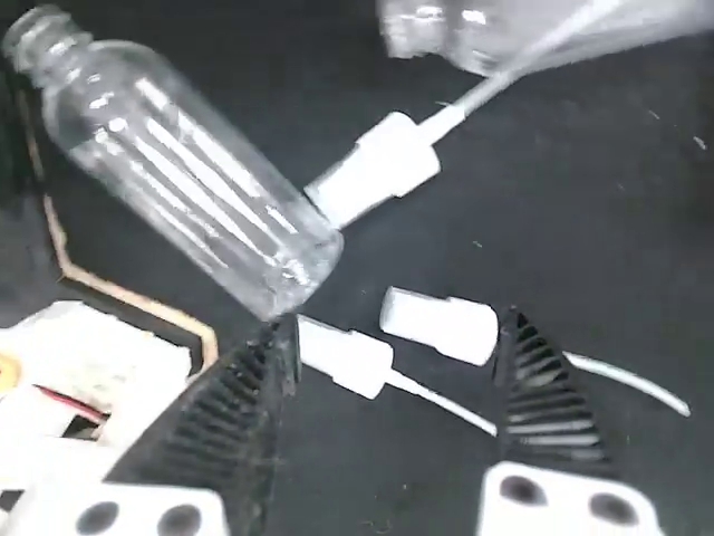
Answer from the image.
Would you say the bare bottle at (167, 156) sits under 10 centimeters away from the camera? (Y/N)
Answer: N.
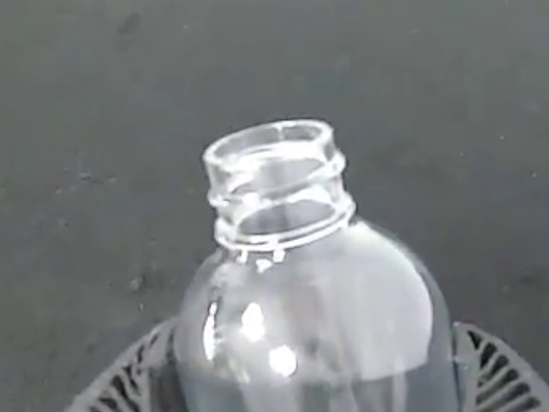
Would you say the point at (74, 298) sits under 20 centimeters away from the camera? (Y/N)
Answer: N.
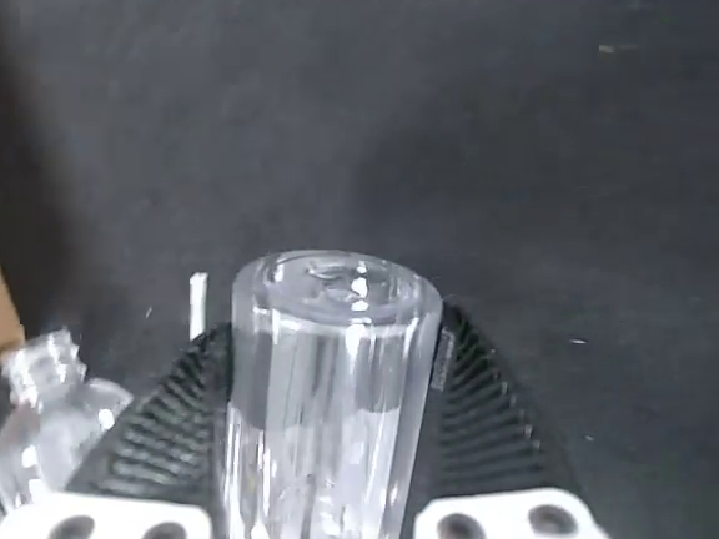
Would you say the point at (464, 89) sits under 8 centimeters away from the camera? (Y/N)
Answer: N.
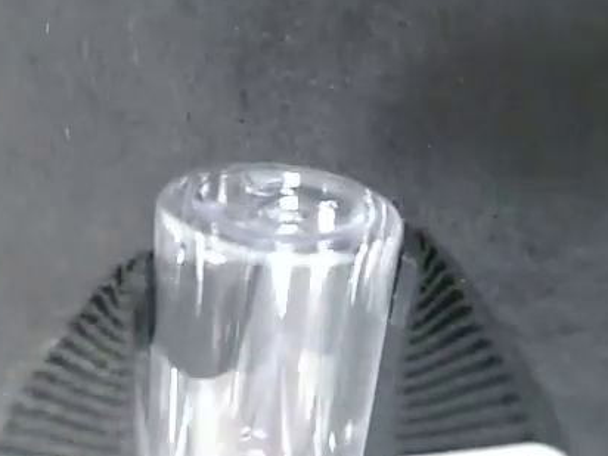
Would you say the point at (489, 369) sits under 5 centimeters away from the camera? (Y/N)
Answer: N.
